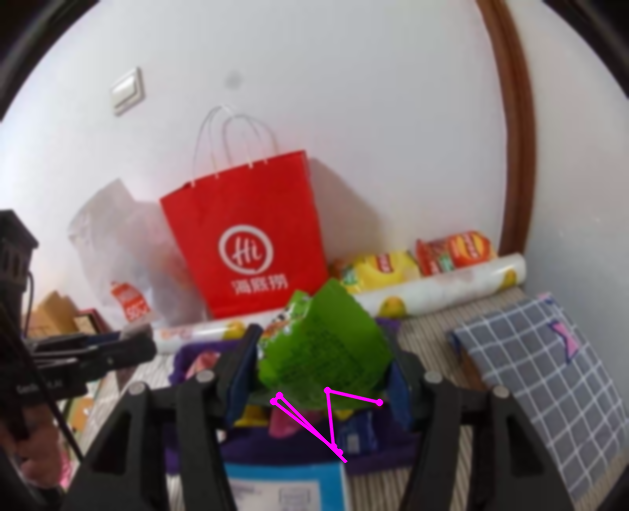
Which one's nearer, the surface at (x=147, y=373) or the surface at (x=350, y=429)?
The surface at (x=350, y=429)
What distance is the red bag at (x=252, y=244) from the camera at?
Approximately 0.346 m
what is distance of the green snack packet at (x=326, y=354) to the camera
Approximately 0.085 m
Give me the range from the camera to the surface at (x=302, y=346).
Approximately 0.084 m
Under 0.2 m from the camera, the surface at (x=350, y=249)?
No
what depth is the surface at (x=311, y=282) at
Approximately 0.390 m
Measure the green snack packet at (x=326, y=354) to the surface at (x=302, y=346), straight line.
Approximately 0.009 m
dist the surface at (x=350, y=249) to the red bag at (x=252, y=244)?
Approximately 0.220 m
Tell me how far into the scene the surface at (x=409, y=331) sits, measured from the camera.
Approximately 0.362 m
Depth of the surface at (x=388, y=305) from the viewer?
Approximately 0.351 m
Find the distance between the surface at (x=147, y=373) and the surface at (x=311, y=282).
Approximately 0.374 m
